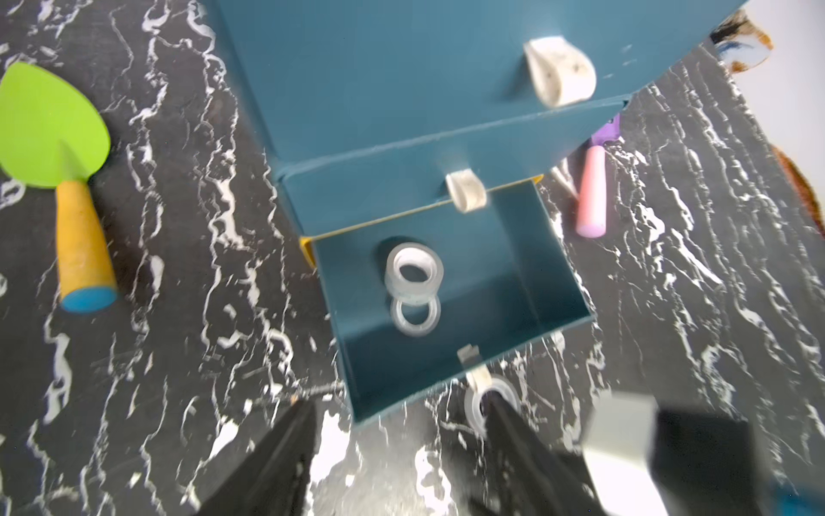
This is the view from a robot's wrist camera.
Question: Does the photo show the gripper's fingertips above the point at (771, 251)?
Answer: No.

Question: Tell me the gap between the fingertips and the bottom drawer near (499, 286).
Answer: Roughly 0.20 m.

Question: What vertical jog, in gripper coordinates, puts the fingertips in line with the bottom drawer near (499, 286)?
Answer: Down 0.06 m.

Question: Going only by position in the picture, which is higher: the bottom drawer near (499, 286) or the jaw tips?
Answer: The bottom drawer near (499, 286).

